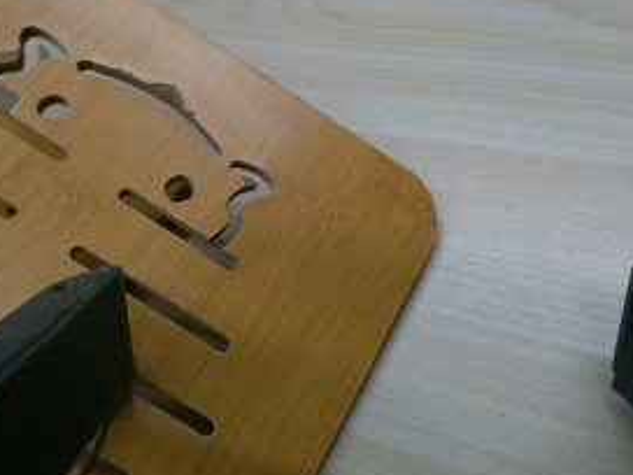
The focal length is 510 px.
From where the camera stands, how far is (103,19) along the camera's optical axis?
0.108 m

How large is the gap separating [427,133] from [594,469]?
9.3 centimetres

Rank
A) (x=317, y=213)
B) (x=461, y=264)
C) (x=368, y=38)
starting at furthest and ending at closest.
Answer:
(x=368, y=38)
(x=461, y=264)
(x=317, y=213)

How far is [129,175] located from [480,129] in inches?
3.71

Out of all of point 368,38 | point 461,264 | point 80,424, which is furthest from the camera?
point 368,38

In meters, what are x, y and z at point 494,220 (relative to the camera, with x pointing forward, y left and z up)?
(0.124, -0.044, 0.004)

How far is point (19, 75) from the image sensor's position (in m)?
0.102

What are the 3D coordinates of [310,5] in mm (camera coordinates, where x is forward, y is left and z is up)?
(195, 2, 89)

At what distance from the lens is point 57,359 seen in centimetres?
6.1

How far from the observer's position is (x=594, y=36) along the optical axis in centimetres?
14.9

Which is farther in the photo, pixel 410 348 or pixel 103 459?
pixel 410 348

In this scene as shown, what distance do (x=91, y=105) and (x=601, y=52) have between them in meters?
0.138

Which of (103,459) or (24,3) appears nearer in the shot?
(103,459)

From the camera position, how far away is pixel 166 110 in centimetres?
10.4

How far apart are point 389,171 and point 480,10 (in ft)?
0.321

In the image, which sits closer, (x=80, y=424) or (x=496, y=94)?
(x=80, y=424)

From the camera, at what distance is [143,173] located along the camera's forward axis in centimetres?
9.9

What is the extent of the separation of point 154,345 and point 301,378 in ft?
0.085

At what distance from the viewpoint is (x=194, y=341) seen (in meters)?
0.088

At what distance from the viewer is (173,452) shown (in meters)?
0.081

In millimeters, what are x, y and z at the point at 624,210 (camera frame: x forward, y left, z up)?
(117, -73, 6)

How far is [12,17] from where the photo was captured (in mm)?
105
